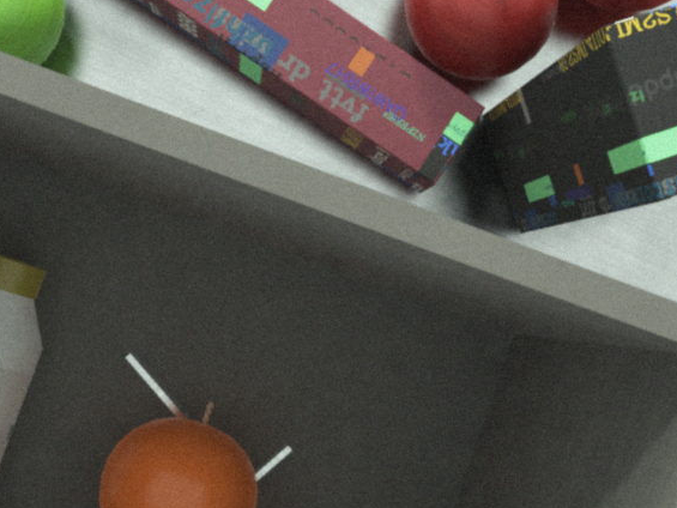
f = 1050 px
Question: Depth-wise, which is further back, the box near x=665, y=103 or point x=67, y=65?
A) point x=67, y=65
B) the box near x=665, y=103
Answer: A

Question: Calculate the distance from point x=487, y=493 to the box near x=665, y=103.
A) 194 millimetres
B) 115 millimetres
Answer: A

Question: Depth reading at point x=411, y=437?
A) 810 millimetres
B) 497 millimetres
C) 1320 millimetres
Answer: B

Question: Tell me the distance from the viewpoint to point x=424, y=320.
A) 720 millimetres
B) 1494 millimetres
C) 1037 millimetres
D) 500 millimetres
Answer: D

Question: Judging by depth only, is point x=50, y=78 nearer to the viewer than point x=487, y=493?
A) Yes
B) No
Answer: A

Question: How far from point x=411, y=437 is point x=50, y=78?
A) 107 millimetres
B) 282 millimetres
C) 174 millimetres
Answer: B

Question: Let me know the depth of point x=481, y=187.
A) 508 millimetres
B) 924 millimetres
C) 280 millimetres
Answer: A

